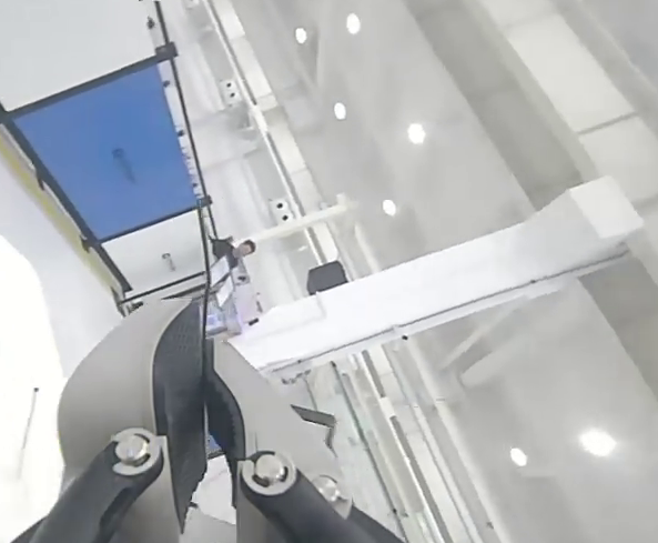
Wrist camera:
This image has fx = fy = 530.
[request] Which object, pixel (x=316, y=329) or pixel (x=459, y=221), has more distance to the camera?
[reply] pixel (x=459, y=221)
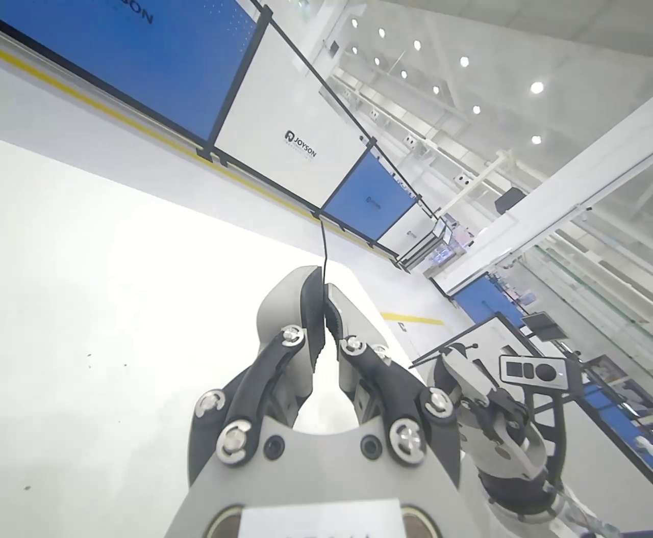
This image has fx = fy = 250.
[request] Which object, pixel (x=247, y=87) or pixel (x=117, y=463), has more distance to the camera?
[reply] pixel (x=247, y=87)
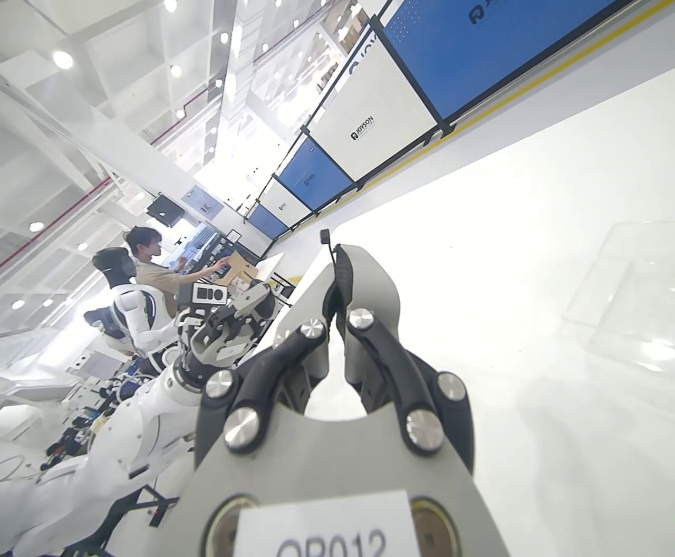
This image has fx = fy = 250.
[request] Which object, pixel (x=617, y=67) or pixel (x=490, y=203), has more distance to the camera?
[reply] pixel (x=617, y=67)
